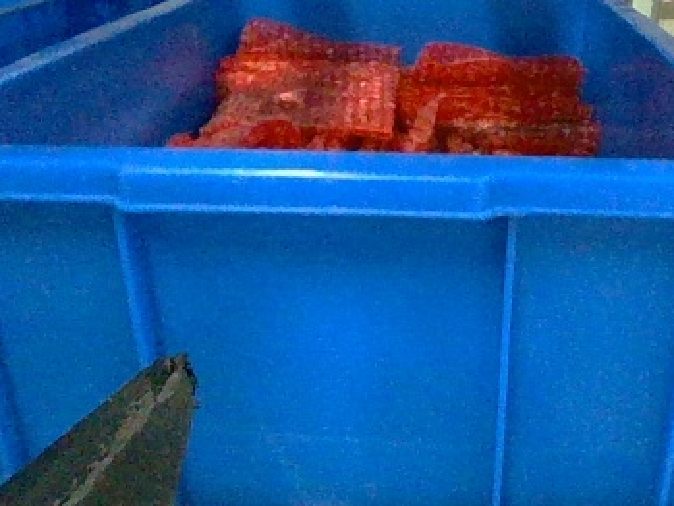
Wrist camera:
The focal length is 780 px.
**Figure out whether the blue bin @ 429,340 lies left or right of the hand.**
Left

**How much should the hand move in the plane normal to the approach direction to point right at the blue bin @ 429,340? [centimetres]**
1.1 centimeters left; 11.3 centimeters down

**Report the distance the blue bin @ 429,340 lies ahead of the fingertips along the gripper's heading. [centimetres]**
Around 14.2 centimeters

